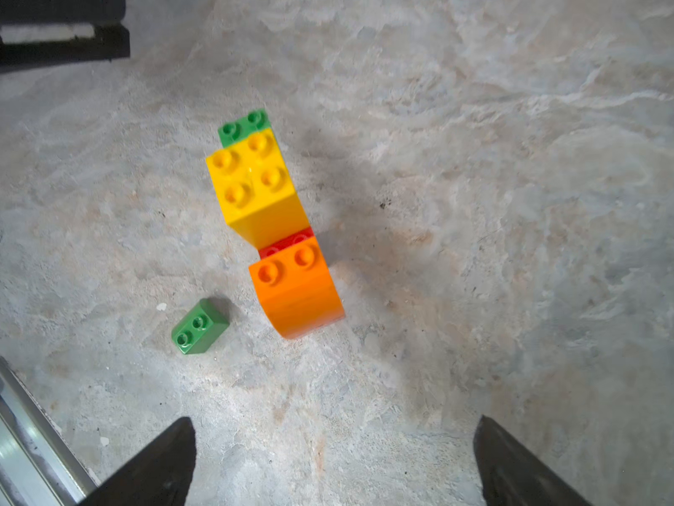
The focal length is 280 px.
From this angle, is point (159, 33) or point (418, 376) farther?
point (159, 33)

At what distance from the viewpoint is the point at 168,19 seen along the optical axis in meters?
0.35

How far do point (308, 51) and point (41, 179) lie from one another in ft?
1.03

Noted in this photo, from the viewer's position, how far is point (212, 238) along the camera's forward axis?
270 millimetres

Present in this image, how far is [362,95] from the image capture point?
29.9 cm

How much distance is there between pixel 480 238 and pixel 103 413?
1.171 feet

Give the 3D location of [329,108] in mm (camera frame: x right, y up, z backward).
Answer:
(-8, 136, -297)

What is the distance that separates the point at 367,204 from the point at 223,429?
0.714ft

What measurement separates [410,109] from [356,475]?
0.31 metres

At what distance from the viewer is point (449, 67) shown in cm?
30.0

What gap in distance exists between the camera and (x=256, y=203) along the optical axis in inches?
4.83

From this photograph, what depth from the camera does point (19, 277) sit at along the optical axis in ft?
0.90

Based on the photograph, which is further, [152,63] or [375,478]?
[152,63]

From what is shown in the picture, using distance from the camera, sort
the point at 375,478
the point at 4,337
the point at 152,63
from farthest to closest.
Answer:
the point at 152,63, the point at 4,337, the point at 375,478

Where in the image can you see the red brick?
(284, 242)

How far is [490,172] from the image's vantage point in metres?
0.27

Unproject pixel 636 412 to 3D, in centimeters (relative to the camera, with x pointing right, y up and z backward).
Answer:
(22.2, -11.0, -20.9)

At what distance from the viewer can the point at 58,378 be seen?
0.801 feet
